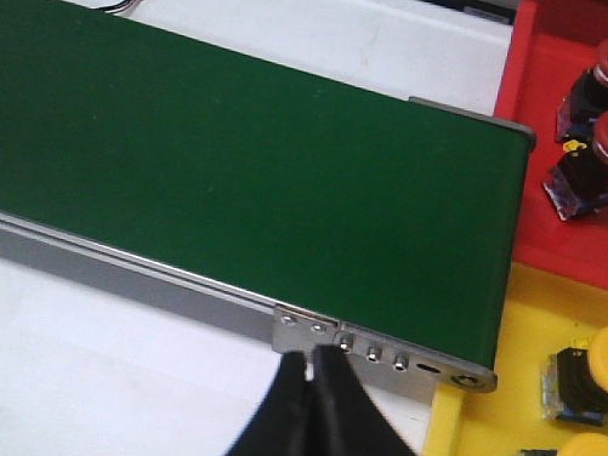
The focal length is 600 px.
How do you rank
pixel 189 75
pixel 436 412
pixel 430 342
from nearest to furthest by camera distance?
pixel 430 342, pixel 436 412, pixel 189 75

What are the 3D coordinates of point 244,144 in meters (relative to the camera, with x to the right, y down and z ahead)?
(-0.034, -0.047, 0.341)

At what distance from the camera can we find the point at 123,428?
330 millimetres

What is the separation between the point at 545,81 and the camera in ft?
1.54

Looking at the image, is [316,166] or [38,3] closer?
[316,166]

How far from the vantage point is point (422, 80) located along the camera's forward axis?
0.47 m

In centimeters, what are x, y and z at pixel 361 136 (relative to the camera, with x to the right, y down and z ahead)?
(3.3, -5.3, 34.9)

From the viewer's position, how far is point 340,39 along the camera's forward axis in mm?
481

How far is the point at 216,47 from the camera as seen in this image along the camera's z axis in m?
0.37

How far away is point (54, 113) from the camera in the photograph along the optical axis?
34.4cm

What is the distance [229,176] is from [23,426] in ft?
0.58

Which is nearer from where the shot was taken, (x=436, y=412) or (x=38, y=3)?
(x=436, y=412)

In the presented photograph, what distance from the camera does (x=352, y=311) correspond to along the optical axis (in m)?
0.30

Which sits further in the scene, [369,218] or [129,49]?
[129,49]

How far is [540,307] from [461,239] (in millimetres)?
94

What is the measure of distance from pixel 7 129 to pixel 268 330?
185 mm

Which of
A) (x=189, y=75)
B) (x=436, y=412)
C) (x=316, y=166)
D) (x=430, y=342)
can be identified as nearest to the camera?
(x=430, y=342)

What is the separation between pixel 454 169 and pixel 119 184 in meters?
0.19

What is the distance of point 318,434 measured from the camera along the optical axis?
8.6cm

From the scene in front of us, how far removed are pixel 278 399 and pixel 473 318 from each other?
8.87 inches

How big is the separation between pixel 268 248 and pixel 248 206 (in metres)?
0.03

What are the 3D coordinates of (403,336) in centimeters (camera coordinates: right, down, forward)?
(4.9, 5.3, 29.1)

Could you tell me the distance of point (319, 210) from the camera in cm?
32.3
